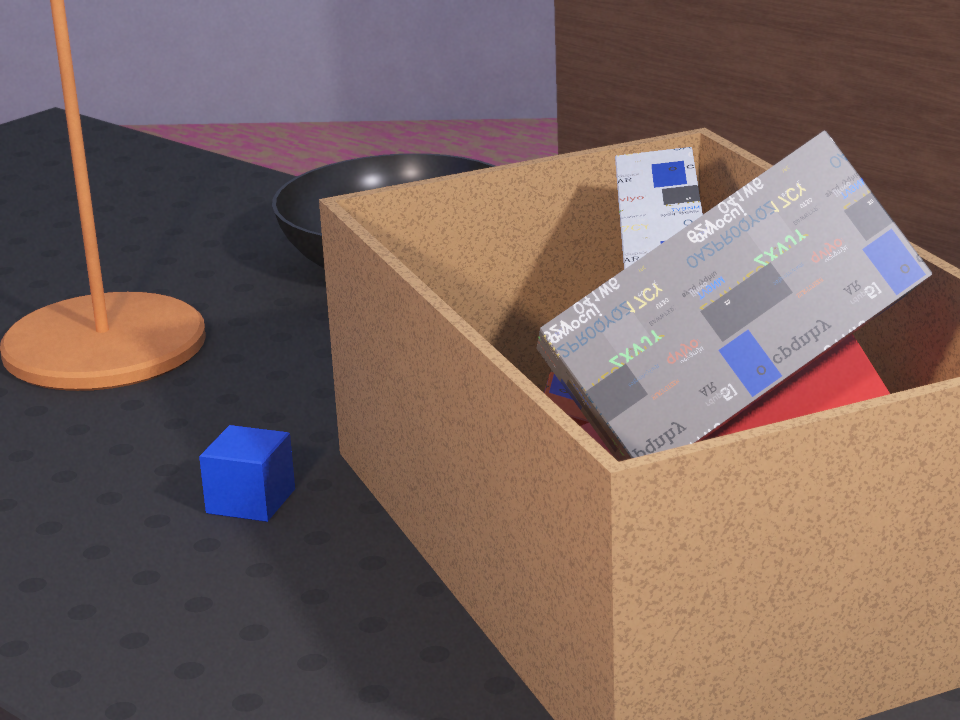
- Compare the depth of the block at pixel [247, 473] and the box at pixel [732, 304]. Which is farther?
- the block
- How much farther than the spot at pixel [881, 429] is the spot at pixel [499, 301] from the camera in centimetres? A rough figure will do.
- approx. 33 centimetres
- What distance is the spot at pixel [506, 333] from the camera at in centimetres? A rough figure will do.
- approx. 121 centimetres
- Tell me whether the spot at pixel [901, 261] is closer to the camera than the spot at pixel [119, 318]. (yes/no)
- yes
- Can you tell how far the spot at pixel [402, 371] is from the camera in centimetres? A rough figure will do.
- approx. 105 centimetres
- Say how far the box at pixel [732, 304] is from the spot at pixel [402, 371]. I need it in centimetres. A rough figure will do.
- approx. 21 centimetres
